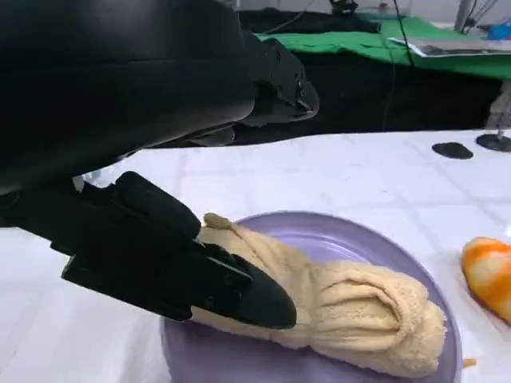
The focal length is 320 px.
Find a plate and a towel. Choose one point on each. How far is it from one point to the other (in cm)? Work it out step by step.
Plate: at (201, 354), depth ~ 20.2 cm
Towel: at (366, 315), depth ~ 17.3 cm
Offset across the image ~ 10.3 cm
Depth offset = 20.2 - 17.3 = 2.9 cm
Total distance = sqrt(offset across the image**2 + depth offset**2) = sqrt(10.3**2 + 2.9**2) = 10.7 cm
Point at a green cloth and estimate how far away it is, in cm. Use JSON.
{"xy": [361, 43], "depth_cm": 77.0}
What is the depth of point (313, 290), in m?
0.187
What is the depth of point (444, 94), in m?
0.744
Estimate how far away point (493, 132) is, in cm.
53.2
